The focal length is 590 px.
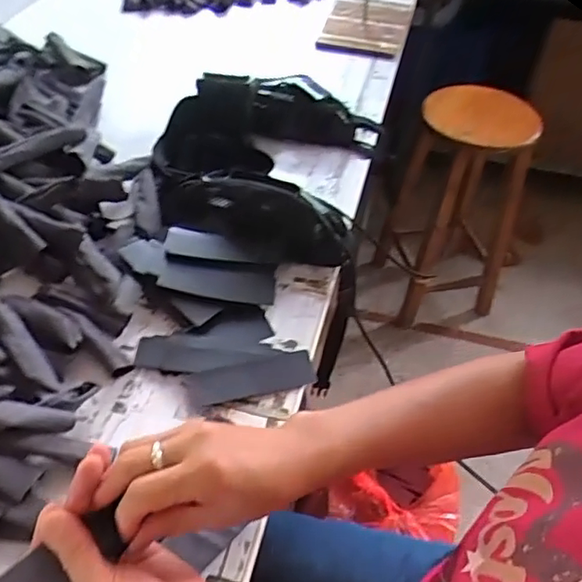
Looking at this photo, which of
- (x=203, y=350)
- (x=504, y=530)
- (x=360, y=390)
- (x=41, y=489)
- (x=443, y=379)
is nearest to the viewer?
(x=504, y=530)

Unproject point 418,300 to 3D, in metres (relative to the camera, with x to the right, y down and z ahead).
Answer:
(0.366, 0.028, 1.678)

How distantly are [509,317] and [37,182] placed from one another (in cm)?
165.9

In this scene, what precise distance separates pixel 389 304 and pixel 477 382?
4.342ft

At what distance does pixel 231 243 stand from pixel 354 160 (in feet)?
1.085

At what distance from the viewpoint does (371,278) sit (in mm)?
1963

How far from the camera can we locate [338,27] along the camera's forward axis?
133.6 cm

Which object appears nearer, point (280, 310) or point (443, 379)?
point (443, 379)

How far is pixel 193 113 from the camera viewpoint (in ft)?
3.263

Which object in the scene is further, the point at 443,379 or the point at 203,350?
the point at 203,350

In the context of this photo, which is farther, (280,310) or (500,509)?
(280,310)

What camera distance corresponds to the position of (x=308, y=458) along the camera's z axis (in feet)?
1.340

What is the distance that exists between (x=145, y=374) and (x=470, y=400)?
15.26 inches

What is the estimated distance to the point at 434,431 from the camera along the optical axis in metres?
0.458

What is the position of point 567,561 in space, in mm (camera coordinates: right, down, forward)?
(141, 138, 299)

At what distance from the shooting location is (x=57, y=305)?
718 millimetres

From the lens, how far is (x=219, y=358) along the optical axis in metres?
0.699

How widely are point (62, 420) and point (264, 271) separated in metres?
0.320

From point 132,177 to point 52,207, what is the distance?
0.132 metres

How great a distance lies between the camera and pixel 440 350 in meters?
1.710

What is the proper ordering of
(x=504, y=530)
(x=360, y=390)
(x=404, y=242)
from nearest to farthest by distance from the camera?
(x=504, y=530)
(x=360, y=390)
(x=404, y=242)

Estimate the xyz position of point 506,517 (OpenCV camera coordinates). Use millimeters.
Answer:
(134, 141, 365)

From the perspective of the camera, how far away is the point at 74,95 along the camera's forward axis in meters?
1.125
